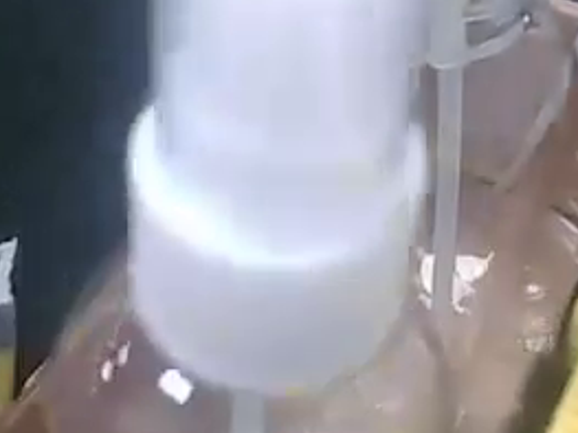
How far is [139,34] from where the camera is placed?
0.279 meters

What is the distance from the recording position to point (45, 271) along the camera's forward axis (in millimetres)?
226

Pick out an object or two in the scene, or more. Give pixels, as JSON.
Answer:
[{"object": "clear spray-topped bottle", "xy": [271, 236]}]

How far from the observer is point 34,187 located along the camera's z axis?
0.241 metres

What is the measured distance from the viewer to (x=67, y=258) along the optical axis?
0.228m

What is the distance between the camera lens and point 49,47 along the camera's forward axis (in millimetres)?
273
